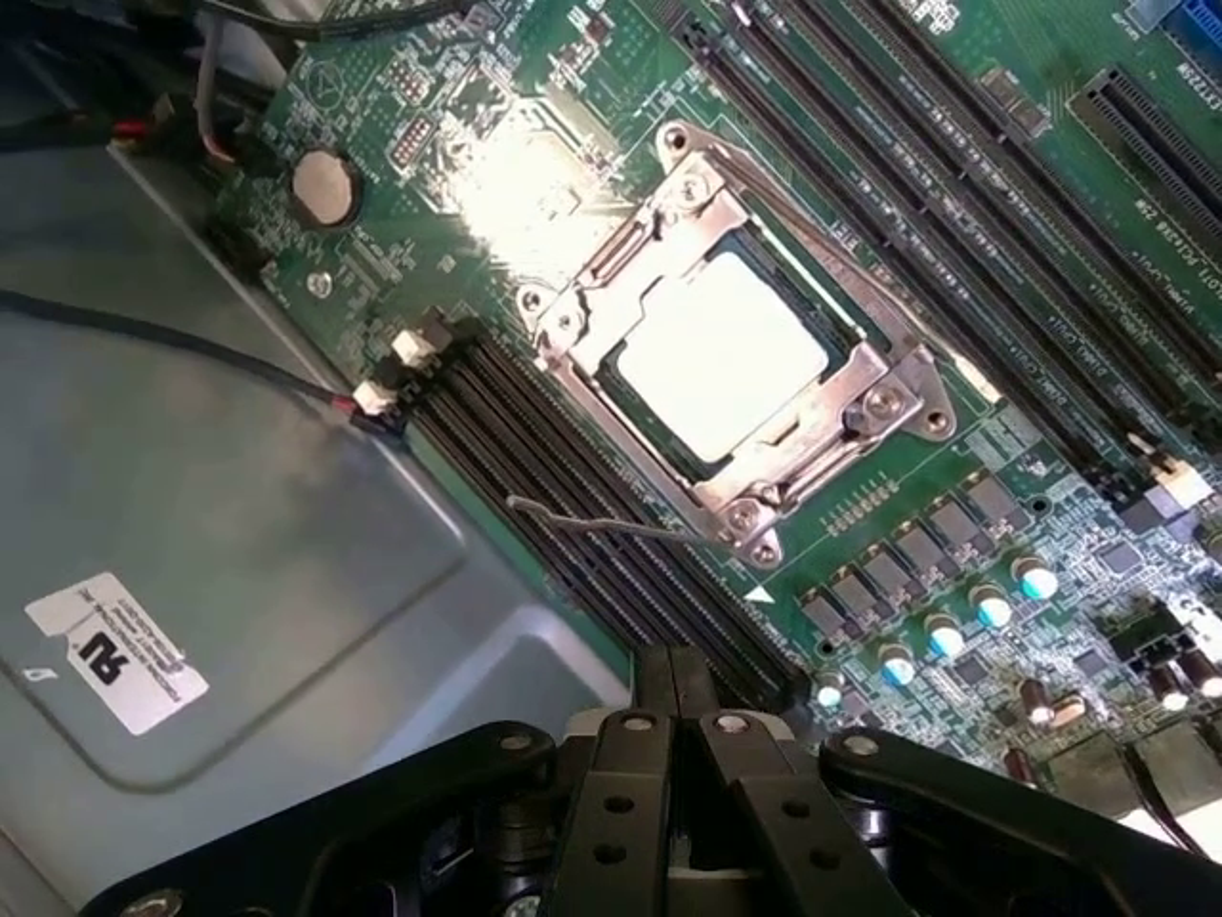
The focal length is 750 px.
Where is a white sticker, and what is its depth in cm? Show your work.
Location: (121, 650)
Edge pixels: (65, 588), (172, 713)
Span in pixels = sqrt((172 - 65)**2 + (713 - 588)**2) = 165 px
True span ~ 3.1 cm
Distance = focal length * true span / span in pixels = 750 * 3.1 / 165 = 14.1 cm
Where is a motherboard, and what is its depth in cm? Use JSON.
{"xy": [795, 319], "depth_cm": 18.0}
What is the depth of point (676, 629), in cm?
22.2
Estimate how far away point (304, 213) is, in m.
0.217
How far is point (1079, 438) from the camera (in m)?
0.171
